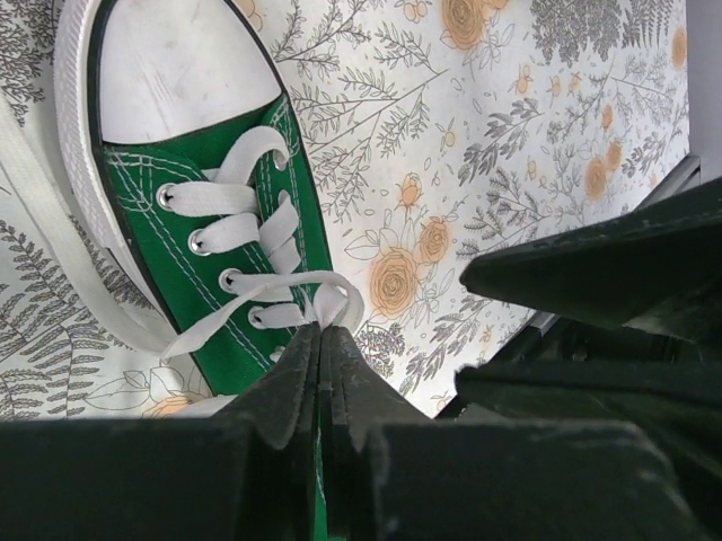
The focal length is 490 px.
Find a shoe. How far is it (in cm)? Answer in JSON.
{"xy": [183, 152], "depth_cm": 15.9}
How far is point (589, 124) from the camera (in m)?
0.413
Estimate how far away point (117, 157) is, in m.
0.153
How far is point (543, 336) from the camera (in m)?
0.405
